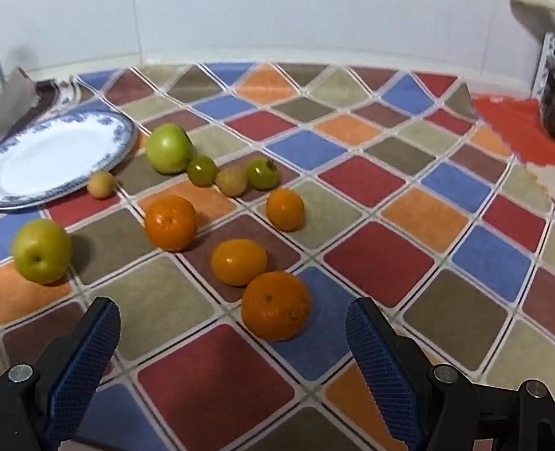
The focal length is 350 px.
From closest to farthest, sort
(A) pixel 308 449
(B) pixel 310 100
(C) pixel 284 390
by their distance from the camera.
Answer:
1. (A) pixel 308 449
2. (C) pixel 284 390
3. (B) pixel 310 100

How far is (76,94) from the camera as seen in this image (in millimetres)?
488

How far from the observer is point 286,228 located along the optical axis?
275 mm

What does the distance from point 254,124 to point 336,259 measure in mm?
228

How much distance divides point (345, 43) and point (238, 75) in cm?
17.6

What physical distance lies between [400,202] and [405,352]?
0.249 meters

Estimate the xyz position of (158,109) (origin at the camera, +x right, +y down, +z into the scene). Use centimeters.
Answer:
(-16.3, -16.2, 45.1)

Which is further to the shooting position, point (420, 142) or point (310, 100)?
point (310, 100)

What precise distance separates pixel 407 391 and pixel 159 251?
8.80 inches

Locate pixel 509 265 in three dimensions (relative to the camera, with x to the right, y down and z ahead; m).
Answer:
(0.205, 0.038, 0.260)

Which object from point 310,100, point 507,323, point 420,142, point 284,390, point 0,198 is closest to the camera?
point 284,390

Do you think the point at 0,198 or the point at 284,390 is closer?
the point at 284,390

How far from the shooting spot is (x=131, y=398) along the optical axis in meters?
0.173

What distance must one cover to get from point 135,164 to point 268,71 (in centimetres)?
25.2

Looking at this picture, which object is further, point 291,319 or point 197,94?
point 197,94

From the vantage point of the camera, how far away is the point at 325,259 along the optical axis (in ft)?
0.864

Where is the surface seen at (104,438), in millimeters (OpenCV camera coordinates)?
(-90, 120, 151)

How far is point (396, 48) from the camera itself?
1.616 ft

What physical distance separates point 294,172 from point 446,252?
0.163 metres

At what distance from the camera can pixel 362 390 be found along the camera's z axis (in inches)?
7.35

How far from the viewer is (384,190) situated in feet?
1.077

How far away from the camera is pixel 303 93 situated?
49.4 cm

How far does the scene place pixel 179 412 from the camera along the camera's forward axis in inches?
6.71
